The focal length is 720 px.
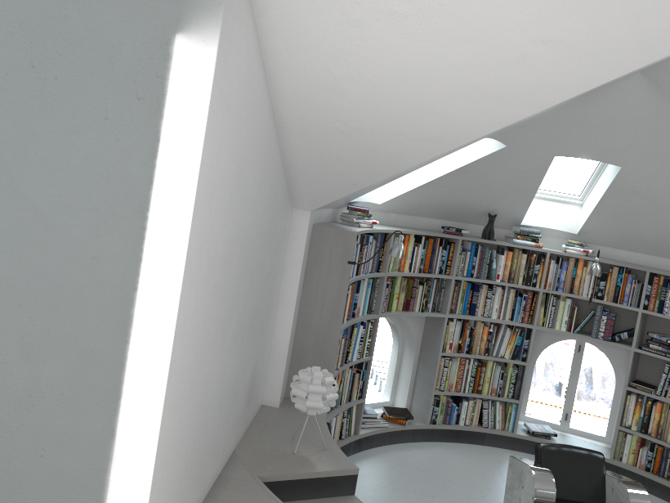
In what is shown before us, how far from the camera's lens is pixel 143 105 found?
8.65ft

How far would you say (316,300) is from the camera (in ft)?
18.3

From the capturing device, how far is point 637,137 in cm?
575

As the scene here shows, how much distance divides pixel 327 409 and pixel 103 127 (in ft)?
8.60

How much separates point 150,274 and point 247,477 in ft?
6.35

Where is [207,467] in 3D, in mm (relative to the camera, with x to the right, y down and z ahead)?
(-657, 1114, 3818)

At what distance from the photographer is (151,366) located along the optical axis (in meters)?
2.74

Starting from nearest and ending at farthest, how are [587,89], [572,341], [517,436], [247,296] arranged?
[587,89], [247,296], [517,436], [572,341]

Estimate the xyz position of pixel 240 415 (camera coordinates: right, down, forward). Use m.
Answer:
(-0.58, 1.02, 4.56)

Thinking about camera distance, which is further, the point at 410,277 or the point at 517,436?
the point at 517,436

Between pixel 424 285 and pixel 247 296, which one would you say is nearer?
pixel 247 296

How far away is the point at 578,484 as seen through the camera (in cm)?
542

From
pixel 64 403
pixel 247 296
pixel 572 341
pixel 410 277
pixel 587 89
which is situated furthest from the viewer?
pixel 572 341

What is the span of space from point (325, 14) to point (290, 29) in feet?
0.72

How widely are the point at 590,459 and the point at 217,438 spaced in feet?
10.0

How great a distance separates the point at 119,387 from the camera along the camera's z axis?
2.75 meters

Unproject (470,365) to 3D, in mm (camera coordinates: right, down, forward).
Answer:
(1352, 1132, 7266)

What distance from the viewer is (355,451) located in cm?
662

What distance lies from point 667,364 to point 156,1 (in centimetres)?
592

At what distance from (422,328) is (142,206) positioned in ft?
16.6

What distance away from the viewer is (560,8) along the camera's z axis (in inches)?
103

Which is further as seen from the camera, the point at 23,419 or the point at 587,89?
the point at 587,89

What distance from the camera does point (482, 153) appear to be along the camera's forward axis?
6030 millimetres
